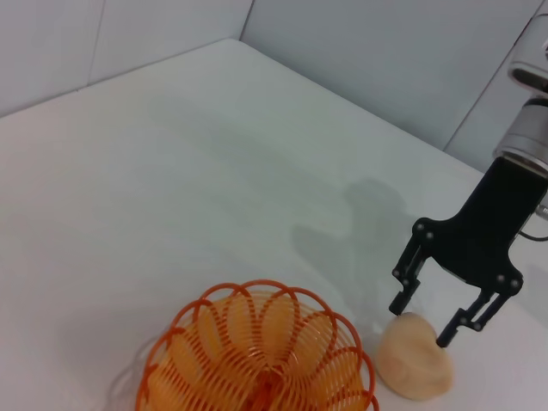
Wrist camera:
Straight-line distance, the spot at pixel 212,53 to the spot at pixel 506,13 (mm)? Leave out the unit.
413
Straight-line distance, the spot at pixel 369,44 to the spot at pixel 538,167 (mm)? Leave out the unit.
492
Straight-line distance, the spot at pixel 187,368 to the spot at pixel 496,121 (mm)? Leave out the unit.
652
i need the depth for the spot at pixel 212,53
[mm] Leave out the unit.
780
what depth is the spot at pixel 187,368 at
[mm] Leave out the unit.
312
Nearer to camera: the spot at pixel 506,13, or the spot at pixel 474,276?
spot at pixel 474,276
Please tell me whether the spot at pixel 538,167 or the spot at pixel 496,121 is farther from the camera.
spot at pixel 496,121
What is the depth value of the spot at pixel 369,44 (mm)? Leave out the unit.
808
